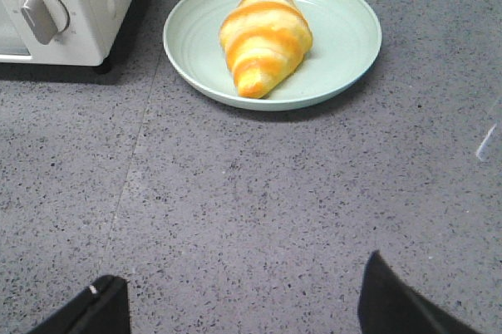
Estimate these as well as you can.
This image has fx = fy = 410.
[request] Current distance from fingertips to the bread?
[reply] 27.3 centimeters
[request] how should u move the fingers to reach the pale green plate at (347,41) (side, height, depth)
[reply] right 10.3 centimeters, up 6.6 centimeters and forward 31.8 centimeters
